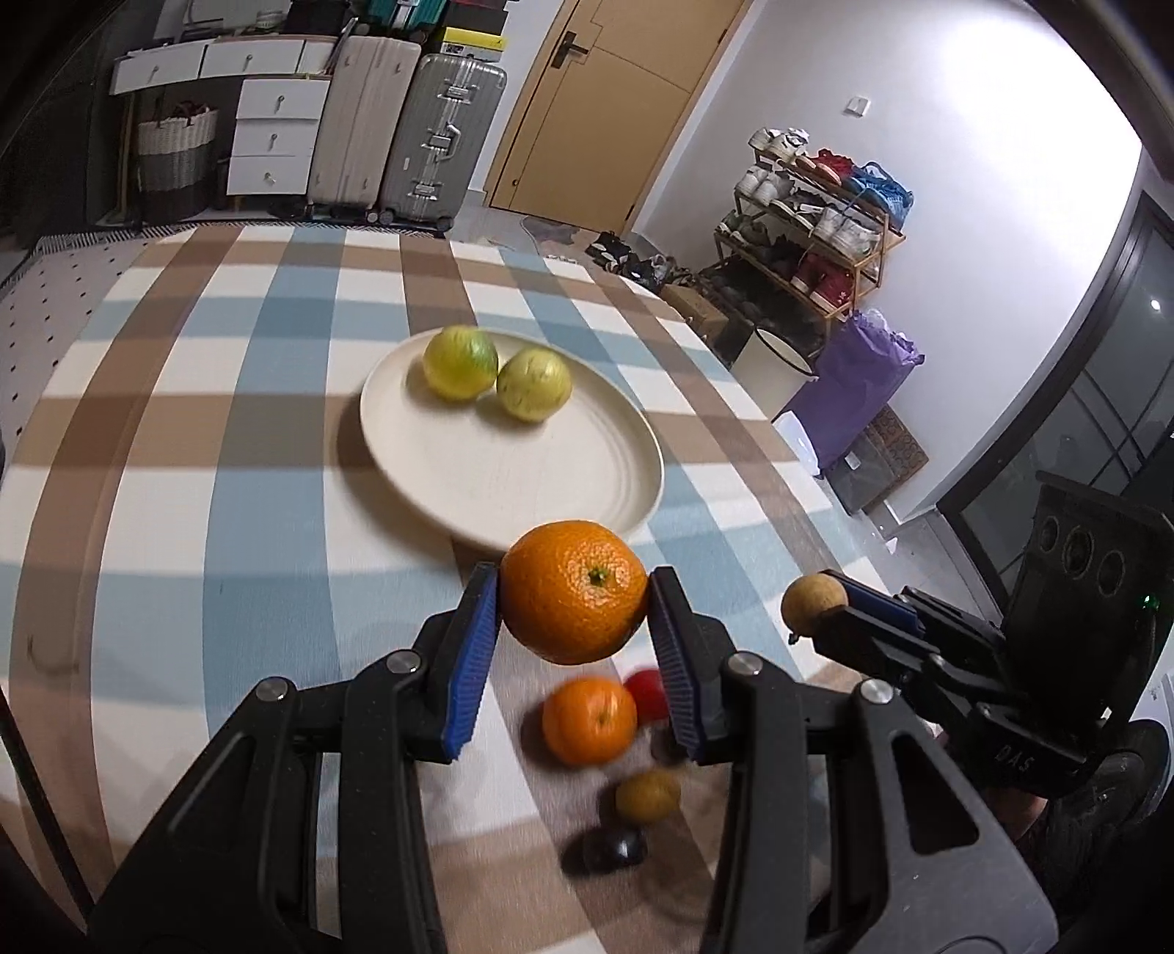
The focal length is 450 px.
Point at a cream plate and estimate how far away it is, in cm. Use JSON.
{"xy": [478, 472], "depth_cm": 27.4}
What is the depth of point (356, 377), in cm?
29.3
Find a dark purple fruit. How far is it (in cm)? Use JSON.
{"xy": [617, 846], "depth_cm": 13.2}
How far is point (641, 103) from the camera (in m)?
2.005
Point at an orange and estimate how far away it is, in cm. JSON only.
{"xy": [572, 591], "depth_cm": 11.2}
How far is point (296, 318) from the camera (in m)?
0.311
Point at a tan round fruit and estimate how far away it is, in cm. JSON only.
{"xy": [650, 796], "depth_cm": 15.1}
